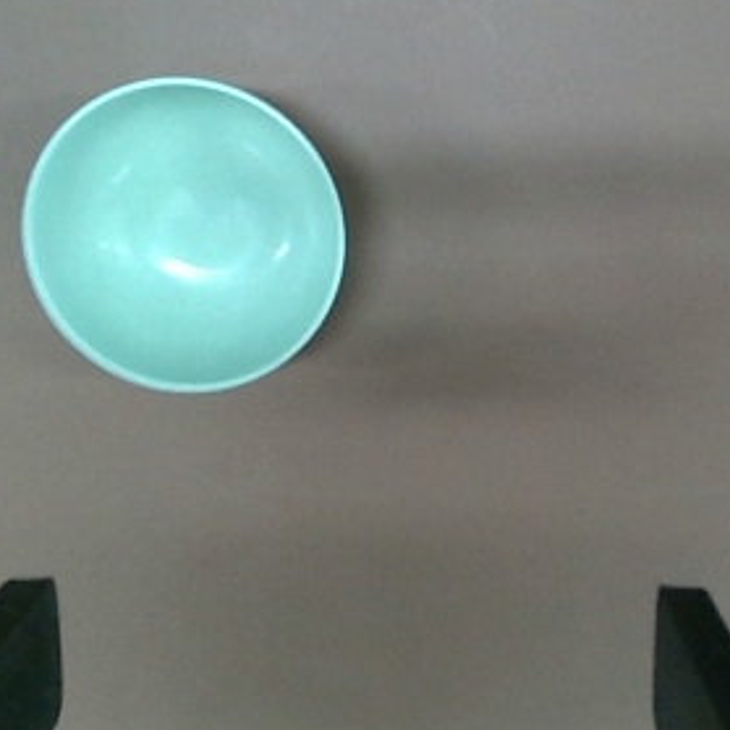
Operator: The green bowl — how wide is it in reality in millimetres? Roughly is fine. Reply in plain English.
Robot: Around 138 millimeters across.
